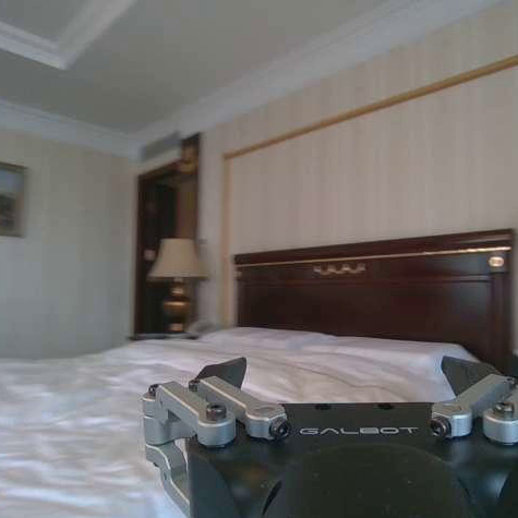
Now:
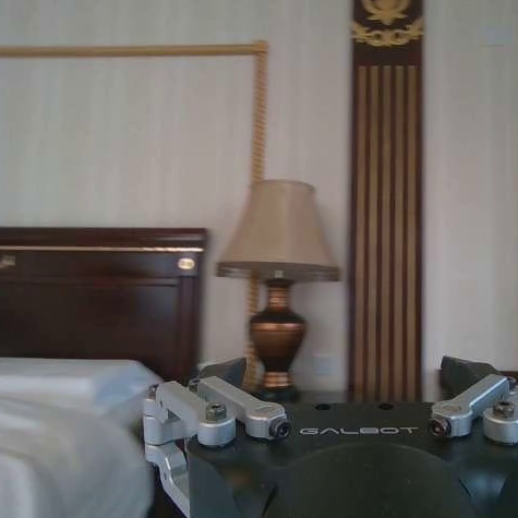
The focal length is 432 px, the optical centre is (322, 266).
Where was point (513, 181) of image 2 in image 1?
out of view
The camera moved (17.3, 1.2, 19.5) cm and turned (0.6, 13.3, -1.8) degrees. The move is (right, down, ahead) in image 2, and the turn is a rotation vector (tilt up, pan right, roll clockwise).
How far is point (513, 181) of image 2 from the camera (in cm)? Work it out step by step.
Same point in image 1: out of view, so can't triangulate
Estimated depth ≈ 145.2 cm
